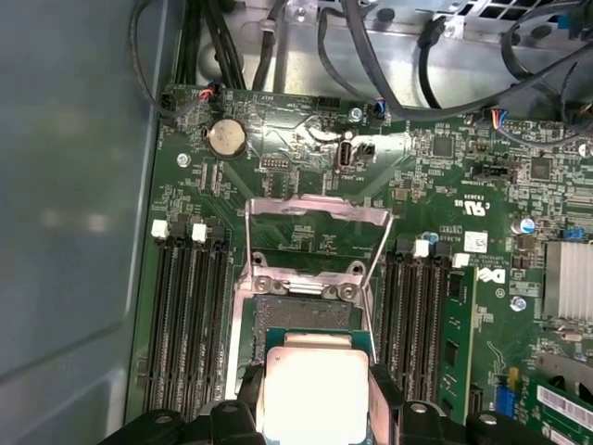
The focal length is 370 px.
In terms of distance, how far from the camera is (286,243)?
20.4 centimetres

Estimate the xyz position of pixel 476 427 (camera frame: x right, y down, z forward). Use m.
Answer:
(0.050, 0.056, 0.100)

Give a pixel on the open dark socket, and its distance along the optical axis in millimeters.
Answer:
(298,318), 198 millimeters

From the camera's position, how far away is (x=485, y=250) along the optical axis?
20.7cm

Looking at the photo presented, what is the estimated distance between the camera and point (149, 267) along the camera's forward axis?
199mm

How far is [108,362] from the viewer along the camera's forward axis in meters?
0.178

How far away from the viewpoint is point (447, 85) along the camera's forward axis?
0.226m

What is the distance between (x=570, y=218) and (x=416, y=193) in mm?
91

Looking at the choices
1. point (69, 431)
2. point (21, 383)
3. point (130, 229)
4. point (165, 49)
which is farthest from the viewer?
point (165, 49)

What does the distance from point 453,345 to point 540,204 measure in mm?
99

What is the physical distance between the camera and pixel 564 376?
16.4 centimetres

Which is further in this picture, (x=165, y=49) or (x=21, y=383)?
(x=165, y=49)

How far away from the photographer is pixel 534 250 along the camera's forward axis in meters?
0.208

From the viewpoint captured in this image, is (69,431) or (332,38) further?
(332,38)

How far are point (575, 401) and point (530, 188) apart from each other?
11.3cm

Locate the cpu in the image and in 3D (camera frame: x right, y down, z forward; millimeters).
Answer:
(310, 390), at (7, 67, 149)

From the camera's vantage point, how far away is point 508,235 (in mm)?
208

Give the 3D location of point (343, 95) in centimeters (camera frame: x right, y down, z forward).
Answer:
(2.9, -7.9, 22.2)

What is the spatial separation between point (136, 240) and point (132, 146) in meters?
0.049
